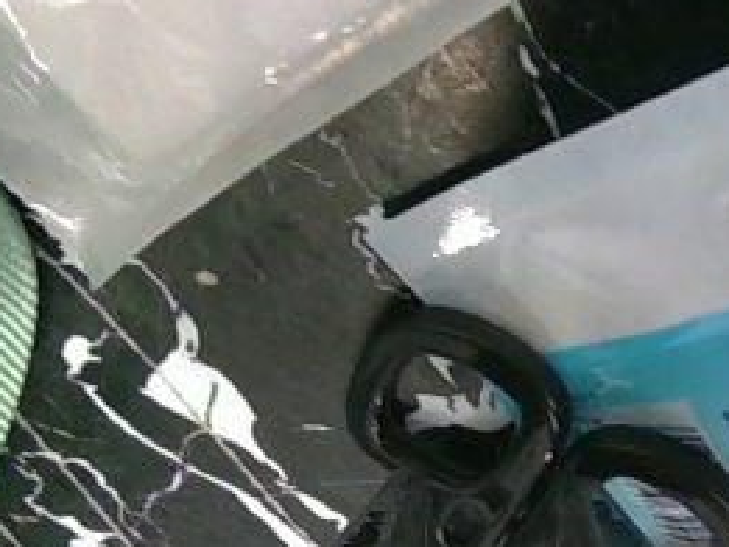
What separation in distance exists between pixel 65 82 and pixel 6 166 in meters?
0.022

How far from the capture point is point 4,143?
0.145 m

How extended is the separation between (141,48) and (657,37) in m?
0.057

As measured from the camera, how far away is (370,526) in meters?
0.121

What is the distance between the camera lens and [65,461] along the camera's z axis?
0.190 meters

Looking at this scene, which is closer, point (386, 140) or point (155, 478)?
point (386, 140)

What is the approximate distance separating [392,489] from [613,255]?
41mm

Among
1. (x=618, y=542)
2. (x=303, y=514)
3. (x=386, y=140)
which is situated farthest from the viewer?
(x=303, y=514)

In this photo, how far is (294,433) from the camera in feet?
0.567

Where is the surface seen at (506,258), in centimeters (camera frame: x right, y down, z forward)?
(1.8, -0.2, 14.0)

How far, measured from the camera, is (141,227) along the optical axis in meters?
0.147

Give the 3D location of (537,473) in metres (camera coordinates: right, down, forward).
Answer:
(0.024, 0.027, 0.148)

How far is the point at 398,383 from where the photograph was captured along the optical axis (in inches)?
6.21

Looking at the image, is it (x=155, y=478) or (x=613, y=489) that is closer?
(x=613, y=489)

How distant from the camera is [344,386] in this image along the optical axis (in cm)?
16.5

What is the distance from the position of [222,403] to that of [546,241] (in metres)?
0.063

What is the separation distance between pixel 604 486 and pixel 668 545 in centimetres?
1.9

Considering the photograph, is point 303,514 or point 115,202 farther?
point 303,514

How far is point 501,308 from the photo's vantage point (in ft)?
0.472

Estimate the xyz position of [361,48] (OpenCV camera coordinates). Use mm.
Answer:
(0, -25, 124)

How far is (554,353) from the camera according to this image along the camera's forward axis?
144 mm

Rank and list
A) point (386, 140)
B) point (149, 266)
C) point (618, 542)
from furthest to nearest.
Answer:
point (149, 266)
point (386, 140)
point (618, 542)

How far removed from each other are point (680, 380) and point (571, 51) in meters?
0.043
